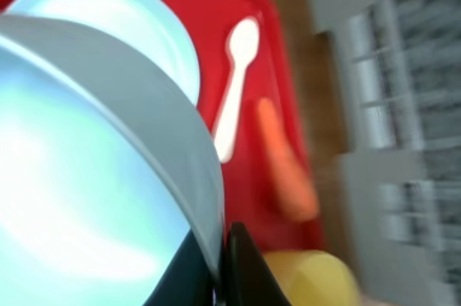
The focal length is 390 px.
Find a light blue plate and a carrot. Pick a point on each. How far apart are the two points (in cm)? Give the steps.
Light blue plate: pixel (97, 0), depth ≈ 37.6 cm
Carrot: pixel (296, 192), depth ≈ 39.4 cm
Offset in the image plane ≈ 27.1 cm
Depth offset = 39.4 - 37.6 = 1.8 cm
Total distance = √(offset in the image plane² + depth offset²) = √(27.1² + 1.8²) = 27.2 cm
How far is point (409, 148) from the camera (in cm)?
38.3
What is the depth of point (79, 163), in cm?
13.0
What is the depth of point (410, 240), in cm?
38.8
